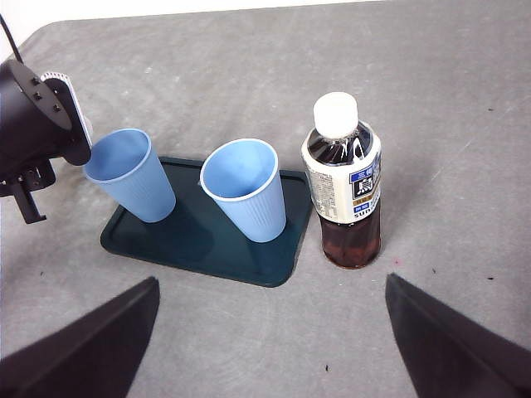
Prompt: Side of the tray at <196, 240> with respect to the end effector: left or right?
Response: Left.

Prompt: how far left or right do the fingers have to go to be in line with the bottle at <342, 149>
Round it. Don't use digits.
Response: Five centimetres right.

Prompt: What's the lateral misalignment of the cap relative to the jaws? Round it. Don't use digits.
Response: Four centimetres right.

Prompt: Give the along-axis distance from the fingertip plane to the tray. Round it. Don't use digits.
Response: Thirty-one centimetres.

Prompt: Please report the left/right offset of the cup at <144, 199> from the gripper. Round it. Don't use digits.
Response: Fifteen centimetres left.

Prompt: I'd like the distance from the camera to the cap. Round it. Don't use digits.
Response: Twenty-six centimetres.

Prompt: find the forward offset of the bottle from the fingertips along the approach axis
Round it. Don't use digits.
Response: Seventeen centimetres.

